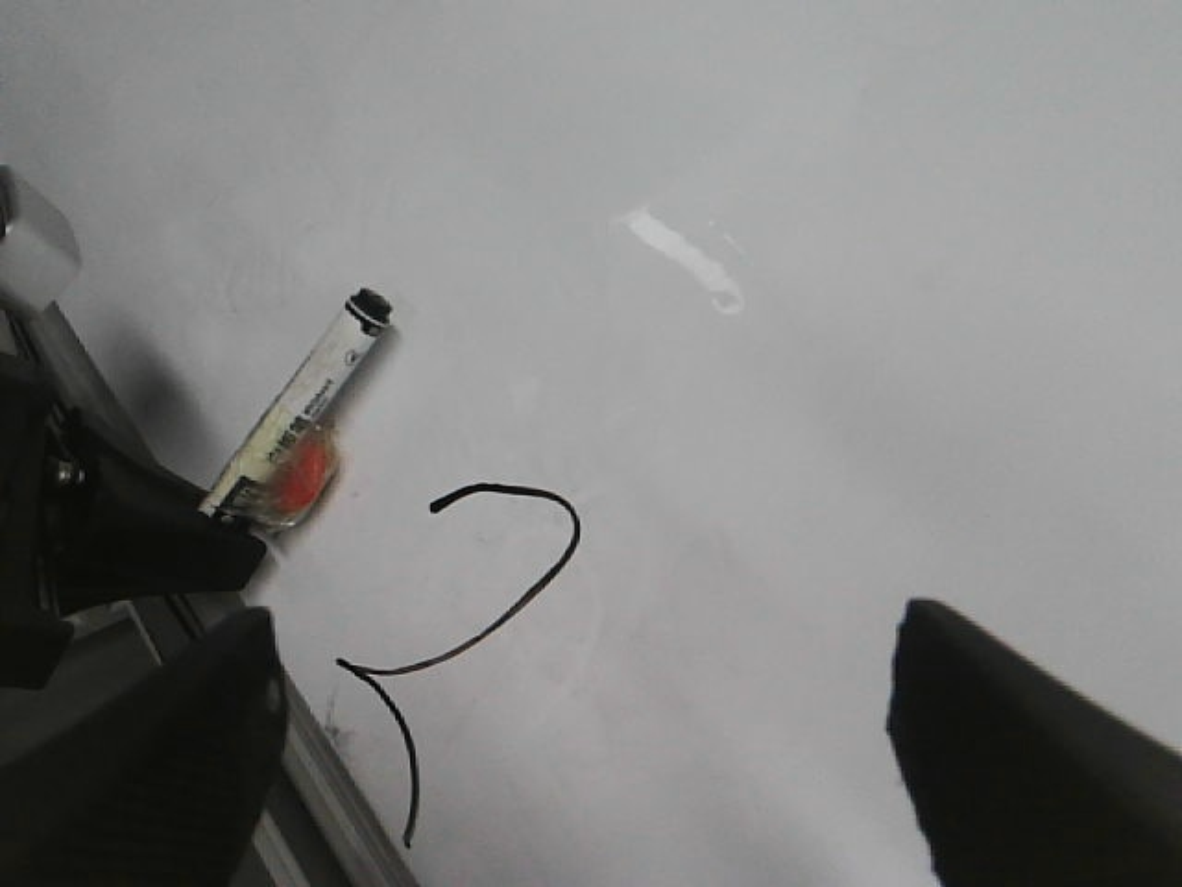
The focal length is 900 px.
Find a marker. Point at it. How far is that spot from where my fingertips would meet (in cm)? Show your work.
Where the fingertips would meet: pixel (603, 670), depth ~ 11.7 cm
Marker: pixel (305, 416), depth ~ 32.9 cm
Forward = object depth - fingertip depth = 32.9 - 11.7 = 21.2 cm
Right of the fingertips ~ -10.7 cm
Down from the fingertips ~ -3.5 cm
Total distance = sqrt(forward**2 + right**2 + down**2) = sqrt(21.2**2 + (-10.7)**2 + (-3.5)**2) = 24.0 cm
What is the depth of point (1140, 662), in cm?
20.4
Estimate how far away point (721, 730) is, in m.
0.255
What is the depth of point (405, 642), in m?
0.318
